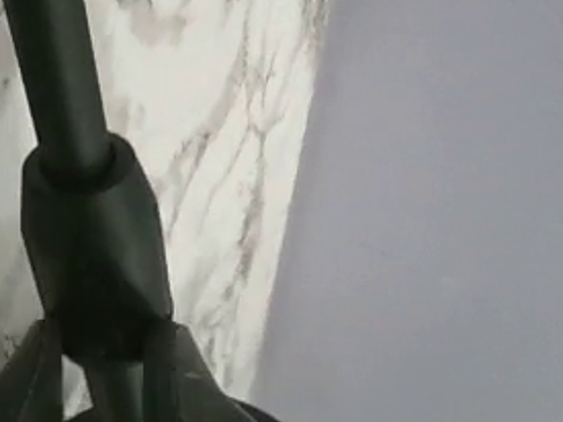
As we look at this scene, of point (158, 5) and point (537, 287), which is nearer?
point (158, 5)

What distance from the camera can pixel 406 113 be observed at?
48.0 cm

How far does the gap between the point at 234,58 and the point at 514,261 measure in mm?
290

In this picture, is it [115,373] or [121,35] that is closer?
[115,373]

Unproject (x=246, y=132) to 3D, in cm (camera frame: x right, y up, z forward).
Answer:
(-1.6, 3.5, 35.8)

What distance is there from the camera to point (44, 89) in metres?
0.107

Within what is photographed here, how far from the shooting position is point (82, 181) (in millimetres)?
117

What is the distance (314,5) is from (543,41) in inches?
4.58

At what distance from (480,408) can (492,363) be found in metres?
0.058

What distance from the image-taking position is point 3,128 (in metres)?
0.162

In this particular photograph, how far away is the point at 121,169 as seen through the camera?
120 millimetres

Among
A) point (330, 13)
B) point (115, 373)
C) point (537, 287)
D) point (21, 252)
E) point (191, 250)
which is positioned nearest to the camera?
point (115, 373)

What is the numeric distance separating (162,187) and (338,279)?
0.339m

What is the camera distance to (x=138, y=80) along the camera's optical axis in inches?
8.74

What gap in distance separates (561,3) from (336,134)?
0.493 ft

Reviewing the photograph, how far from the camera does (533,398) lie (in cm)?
60.9

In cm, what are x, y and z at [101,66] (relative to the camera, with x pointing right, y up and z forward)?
(-4.5, 3.6, 19.7)

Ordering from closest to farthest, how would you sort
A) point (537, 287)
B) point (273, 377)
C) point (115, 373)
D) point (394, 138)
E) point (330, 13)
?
point (115, 373) < point (330, 13) < point (394, 138) < point (537, 287) < point (273, 377)

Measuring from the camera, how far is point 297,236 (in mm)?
582

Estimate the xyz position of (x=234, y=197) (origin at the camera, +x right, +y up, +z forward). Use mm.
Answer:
(-23, 6, 382)

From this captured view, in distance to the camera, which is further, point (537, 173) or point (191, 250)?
point (537, 173)

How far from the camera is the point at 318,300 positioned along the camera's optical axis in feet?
2.038

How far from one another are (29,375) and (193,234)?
0.760 feet
